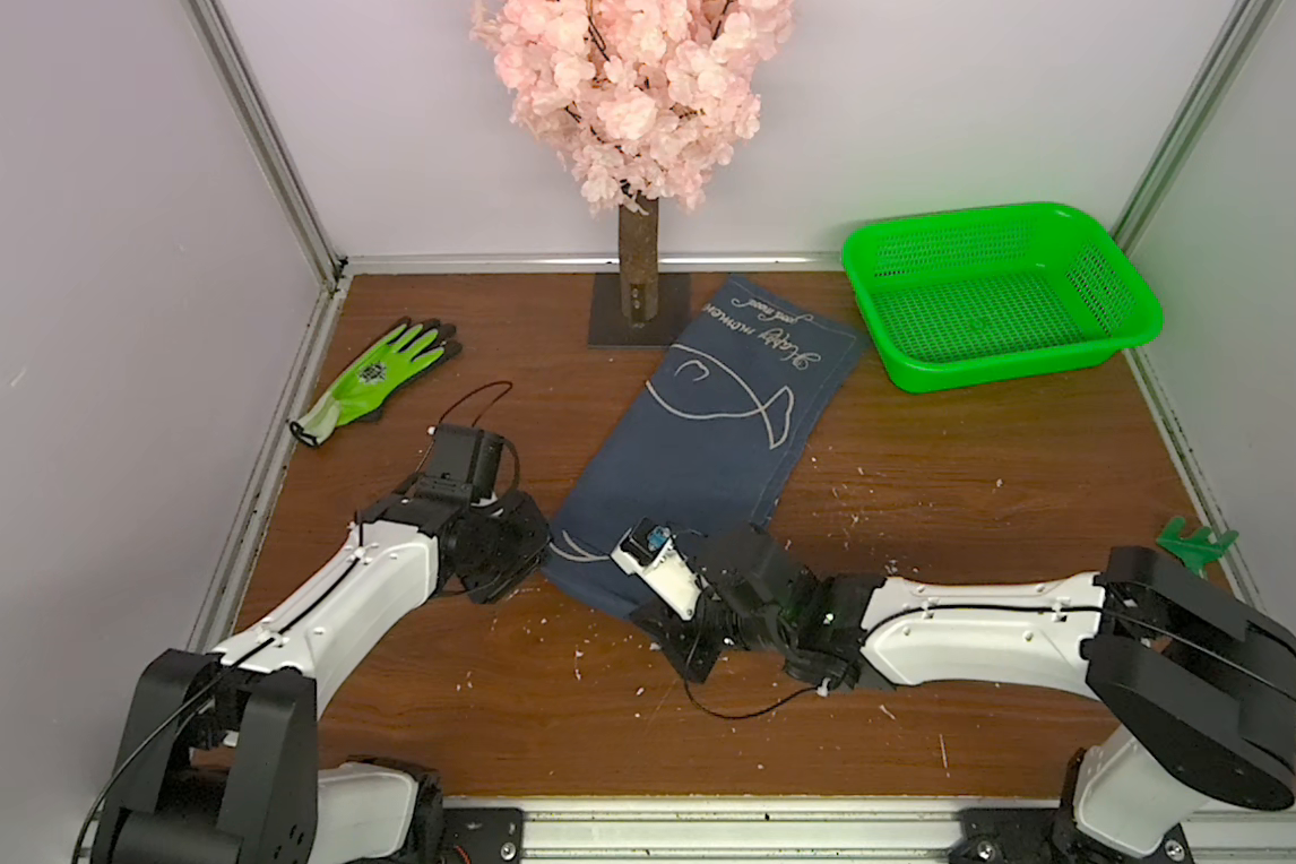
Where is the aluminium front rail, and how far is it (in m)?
(877, 858), 0.760 m
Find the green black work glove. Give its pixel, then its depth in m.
(416, 345), 1.115 m
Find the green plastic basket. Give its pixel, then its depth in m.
(991, 295), 1.190 m
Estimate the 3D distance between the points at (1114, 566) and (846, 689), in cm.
22.3
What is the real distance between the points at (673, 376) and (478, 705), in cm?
46.0
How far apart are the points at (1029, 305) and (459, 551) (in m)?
0.881
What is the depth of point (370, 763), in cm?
66.3
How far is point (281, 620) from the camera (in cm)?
49.9
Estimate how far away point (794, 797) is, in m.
0.782
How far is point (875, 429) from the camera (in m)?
1.046
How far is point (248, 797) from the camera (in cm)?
41.7
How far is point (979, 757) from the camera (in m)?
0.812
